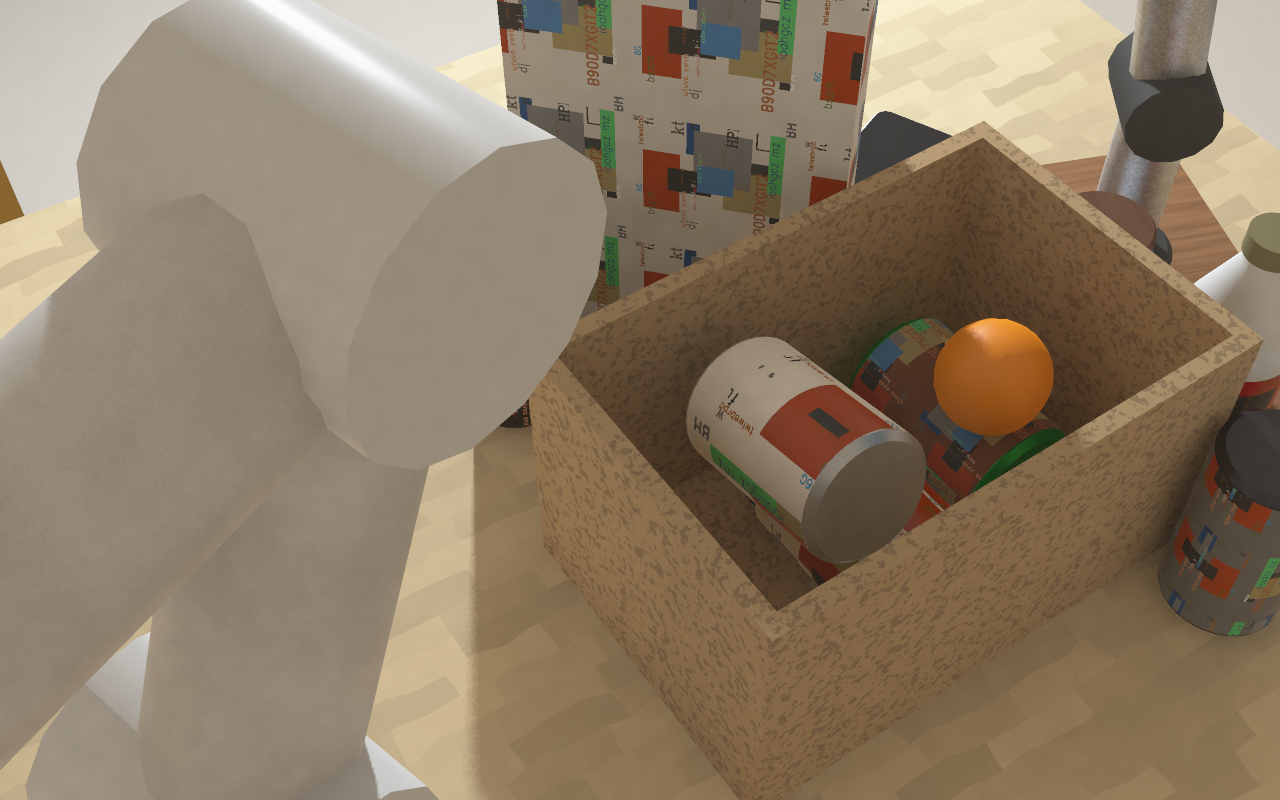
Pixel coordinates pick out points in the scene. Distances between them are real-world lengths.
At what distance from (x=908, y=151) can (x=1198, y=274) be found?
214 millimetres

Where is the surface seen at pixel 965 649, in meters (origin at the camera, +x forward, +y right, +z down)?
(0.780, 0.168, 0.129)

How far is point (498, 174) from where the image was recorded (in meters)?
0.388

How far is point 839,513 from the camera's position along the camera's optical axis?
710 millimetres

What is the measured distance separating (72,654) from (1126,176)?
2.355 feet

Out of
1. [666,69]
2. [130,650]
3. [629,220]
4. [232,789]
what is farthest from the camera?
[629,220]

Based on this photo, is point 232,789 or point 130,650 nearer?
point 232,789

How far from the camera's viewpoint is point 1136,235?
86.3 centimetres

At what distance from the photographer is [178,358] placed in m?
0.377

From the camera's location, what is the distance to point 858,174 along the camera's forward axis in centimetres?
105.7

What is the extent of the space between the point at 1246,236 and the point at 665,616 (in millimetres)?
347

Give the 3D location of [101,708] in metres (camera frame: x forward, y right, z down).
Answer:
(0.534, -0.190, 0.109)

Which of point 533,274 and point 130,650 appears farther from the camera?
point 130,650

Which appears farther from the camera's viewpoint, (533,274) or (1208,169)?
(1208,169)

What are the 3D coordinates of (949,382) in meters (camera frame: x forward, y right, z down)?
(0.787, 0.161, -0.009)

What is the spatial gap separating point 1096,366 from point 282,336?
1.857 feet

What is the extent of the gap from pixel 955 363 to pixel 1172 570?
6.76 inches

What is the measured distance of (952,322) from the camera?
3.083 feet

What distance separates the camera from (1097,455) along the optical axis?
0.707 metres

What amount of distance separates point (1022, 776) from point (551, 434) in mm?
297

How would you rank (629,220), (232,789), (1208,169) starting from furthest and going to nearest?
(1208,169)
(629,220)
(232,789)

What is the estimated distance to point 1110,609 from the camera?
0.836 m

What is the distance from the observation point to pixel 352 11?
2.633 m
